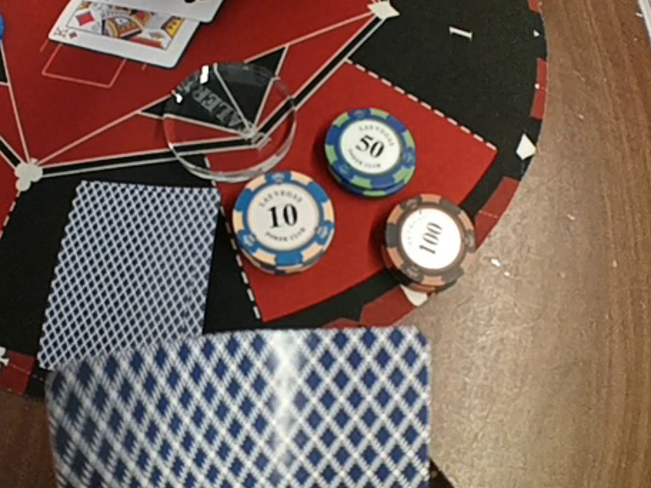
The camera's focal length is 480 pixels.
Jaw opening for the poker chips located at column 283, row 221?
around 4.1 cm
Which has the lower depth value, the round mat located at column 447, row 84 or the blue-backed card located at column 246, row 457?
the blue-backed card
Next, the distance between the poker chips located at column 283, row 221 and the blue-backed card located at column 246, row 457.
around 13.6 cm
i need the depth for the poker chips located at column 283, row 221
around 18.9 cm
